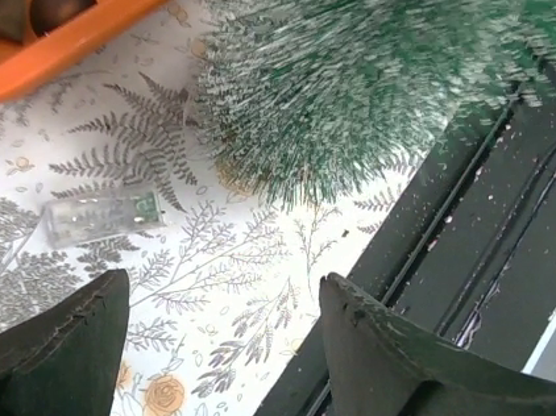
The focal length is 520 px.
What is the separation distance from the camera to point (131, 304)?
355mm

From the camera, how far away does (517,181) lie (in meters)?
0.451

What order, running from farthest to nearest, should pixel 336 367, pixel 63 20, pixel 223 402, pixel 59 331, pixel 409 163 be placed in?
1. pixel 409 163
2. pixel 223 402
3. pixel 63 20
4. pixel 336 367
5. pixel 59 331

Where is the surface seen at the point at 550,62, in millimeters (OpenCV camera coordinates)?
(235, -126, 469)

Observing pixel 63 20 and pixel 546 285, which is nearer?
pixel 63 20

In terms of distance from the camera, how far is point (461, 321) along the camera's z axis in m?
0.421

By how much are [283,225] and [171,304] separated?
0.335 ft

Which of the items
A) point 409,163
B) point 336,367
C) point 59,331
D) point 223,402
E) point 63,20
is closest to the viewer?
point 59,331

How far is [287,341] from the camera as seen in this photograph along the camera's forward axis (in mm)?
383

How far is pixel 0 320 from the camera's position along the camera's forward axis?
1.085ft

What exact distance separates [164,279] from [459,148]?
26.7 cm

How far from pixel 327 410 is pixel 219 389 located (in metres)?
0.083

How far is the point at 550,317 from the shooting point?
441 millimetres

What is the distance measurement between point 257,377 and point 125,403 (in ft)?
0.313

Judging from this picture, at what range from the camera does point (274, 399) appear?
377 mm

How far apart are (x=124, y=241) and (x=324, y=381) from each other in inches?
7.15

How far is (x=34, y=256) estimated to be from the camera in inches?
13.46

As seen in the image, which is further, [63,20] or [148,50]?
[148,50]

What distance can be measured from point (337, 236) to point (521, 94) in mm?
206

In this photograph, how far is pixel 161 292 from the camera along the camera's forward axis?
0.362 metres

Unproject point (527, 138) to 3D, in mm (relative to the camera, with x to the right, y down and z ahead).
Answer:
(212, -59, 459)

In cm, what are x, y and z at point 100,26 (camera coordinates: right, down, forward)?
(-9.5, -9.7, 26.7)

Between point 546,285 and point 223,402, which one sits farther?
point 546,285
